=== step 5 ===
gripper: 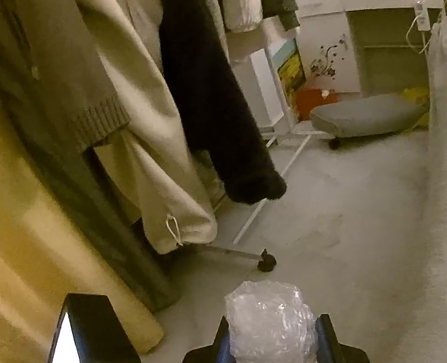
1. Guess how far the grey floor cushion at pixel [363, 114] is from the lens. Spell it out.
One thousand one hundred forty-three millimetres
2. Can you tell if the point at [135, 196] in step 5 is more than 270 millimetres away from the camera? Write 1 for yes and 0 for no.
1
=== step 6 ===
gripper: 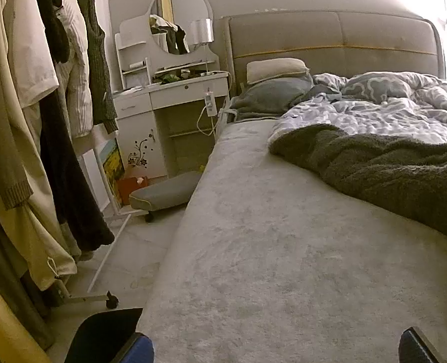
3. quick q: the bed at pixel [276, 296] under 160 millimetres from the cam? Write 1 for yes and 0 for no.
0
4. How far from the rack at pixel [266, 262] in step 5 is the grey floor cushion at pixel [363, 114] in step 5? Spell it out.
Seven hundred sixty-seven millimetres
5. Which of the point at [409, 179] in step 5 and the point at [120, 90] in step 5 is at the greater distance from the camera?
The point at [409, 179] in step 5
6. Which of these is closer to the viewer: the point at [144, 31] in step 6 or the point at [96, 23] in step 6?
The point at [96, 23] in step 6
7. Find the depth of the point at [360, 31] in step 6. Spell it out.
One thousand seven hundred twenty-three millimetres
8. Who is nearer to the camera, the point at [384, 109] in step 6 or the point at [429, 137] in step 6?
The point at [429, 137] in step 6
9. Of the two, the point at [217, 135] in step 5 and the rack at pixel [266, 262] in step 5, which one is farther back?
The rack at pixel [266, 262] in step 5
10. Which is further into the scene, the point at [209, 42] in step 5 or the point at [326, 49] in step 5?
The point at [326, 49] in step 5
